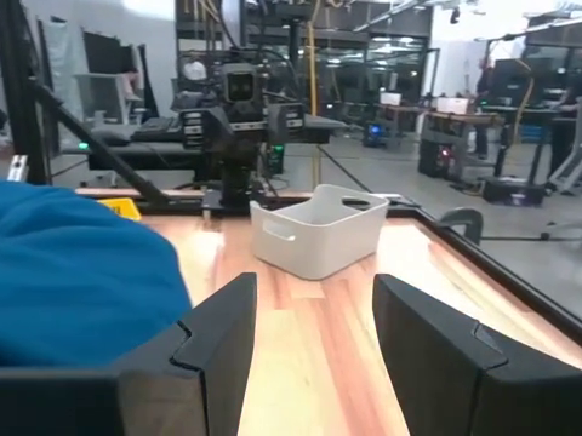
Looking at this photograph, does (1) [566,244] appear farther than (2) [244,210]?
Yes

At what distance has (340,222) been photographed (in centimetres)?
50.8

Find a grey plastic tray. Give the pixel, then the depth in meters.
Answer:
(319,228), 0.485 meters

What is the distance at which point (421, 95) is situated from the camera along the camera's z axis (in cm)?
505.0

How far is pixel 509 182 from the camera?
4.125m

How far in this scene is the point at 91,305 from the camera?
127mm

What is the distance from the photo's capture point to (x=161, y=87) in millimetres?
4803

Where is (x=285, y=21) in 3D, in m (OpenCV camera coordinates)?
(-0.020, -0.728, 1.460)

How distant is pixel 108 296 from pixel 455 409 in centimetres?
11.2

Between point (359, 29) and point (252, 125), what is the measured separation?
4989 millimetres

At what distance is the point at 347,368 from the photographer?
1.179 ft

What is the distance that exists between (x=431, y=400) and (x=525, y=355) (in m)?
0.020

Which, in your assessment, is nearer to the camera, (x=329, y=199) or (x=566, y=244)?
(x=329, y=199)

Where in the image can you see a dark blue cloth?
[23,267]

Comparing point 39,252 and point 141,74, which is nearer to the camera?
point 39,252

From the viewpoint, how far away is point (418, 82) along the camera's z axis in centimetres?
501.7

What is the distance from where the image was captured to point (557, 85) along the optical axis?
13.424ft

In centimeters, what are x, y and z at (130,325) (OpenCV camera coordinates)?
(-5.3, 3.6, 13.0)

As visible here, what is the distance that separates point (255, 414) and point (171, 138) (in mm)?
970
